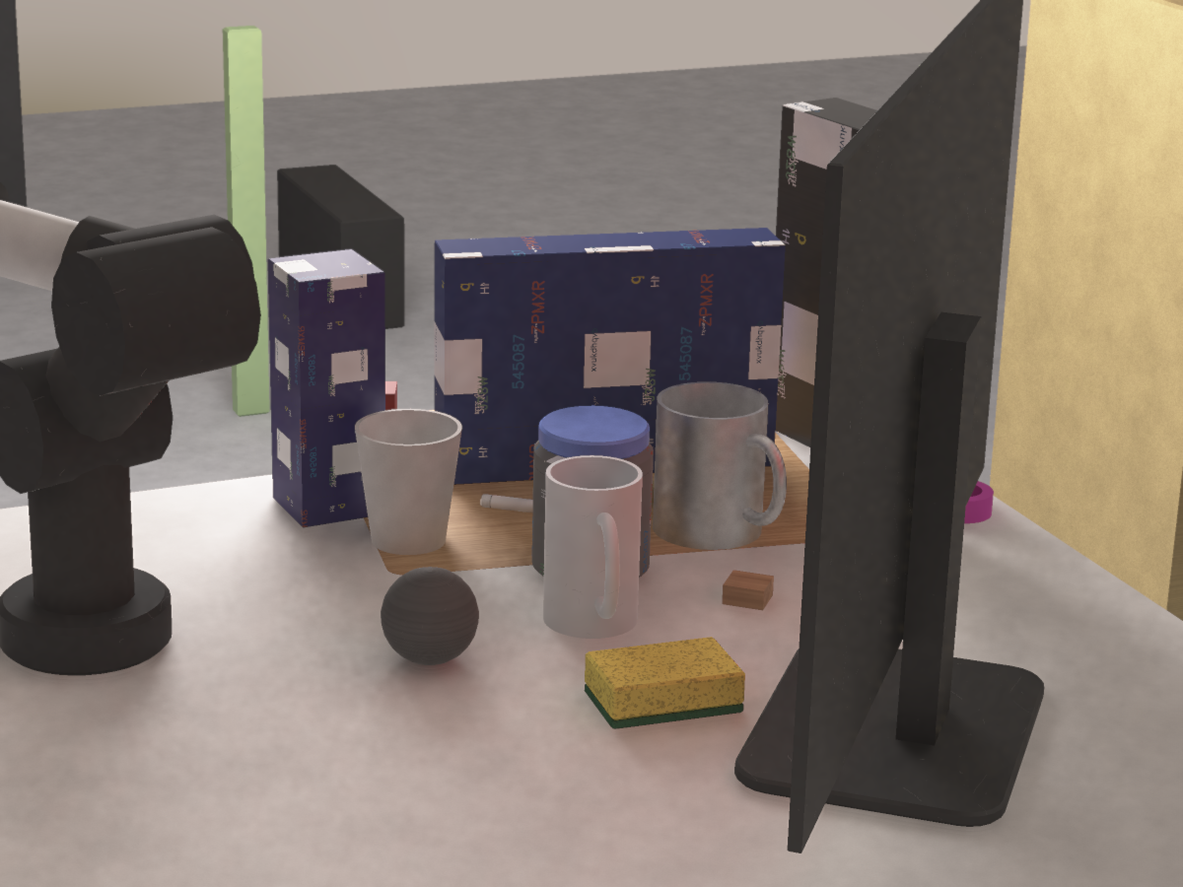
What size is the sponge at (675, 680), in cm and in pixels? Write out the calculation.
Actual span ≈ 10.5 cm
Endpoints: (586, 692), (743, 672)
Span in pixels = √((743 − 586)² + (692 − 672)²) = 158 px
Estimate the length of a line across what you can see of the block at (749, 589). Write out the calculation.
Actual span ≈ 3.6 cm
Endpoints: (722, 586), (772, 593)
Span in pixels = √((772 − 722)² + (593 − 586)²) = 50 px
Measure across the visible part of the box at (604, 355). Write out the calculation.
Actual span ≈ 28.1 cm
Endpoints: (434, 362), (779, 349)
Span in pixels = √((779 − 434)² + (362 − 349)²) = 345 px
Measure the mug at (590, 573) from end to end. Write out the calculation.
Actual span ≈ 13.0 cm
Endpoints: (588, 638), (594, 456)
Span in pixels = √((594 − 588)² + (638 − 456)²) = 182 px
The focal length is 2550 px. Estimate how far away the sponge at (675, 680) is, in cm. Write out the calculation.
Distance = focal length × actual span ÷ span in pixels = 2550 × 10.5 ÷ 158 = 169.5 cm
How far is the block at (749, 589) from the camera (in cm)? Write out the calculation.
Distance = focal length × actual span ÷ span in pixels = 2550 × 3.6 ÷ 50 = 183.6 cm
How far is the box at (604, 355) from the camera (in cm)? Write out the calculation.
Distance = focal length × actual span ÷ span in pixels = 2550 × 28.1 ÷ 345 = 207.7 cm
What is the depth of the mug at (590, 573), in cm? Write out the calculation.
Distance = focal length × actual span ÷ span in pixels = 2550 × 13.0 ÷ 182 = 182.1 cm
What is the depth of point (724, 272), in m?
2.036
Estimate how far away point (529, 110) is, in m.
6.439
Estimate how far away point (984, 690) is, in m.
1.699
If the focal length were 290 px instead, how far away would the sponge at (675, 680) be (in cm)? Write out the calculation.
Distance = focal length × actual span ÷ span in pixels = 290 × 10.5 ÷ 158 = 19.3 cm
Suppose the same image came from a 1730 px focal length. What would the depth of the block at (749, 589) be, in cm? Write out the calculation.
Distance = focal length × actual span ÷ span in pixels = 1730 × 3.6 ÷ 50 = 124.6 cm
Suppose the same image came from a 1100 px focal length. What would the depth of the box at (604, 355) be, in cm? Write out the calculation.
Distance = focal length × actual span ÷ span in pixels = 1100 × 28.1 ÷ 345 = 89.6 cm
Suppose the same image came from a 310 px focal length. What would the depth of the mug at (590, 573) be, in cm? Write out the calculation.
Distance = focal length × actual span ÷ span in pixels = 310 × 13.0 ÷ 182 = 22.1 cm
